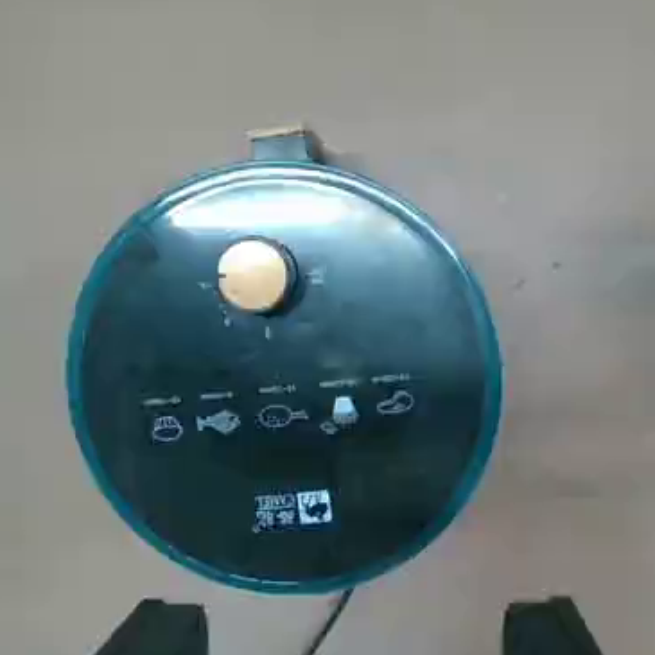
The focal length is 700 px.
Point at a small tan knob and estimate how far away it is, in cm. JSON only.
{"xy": [257, 271], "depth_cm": 30.4}
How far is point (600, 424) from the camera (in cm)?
59.2
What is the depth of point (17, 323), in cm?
59.7
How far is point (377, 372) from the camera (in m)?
0.33
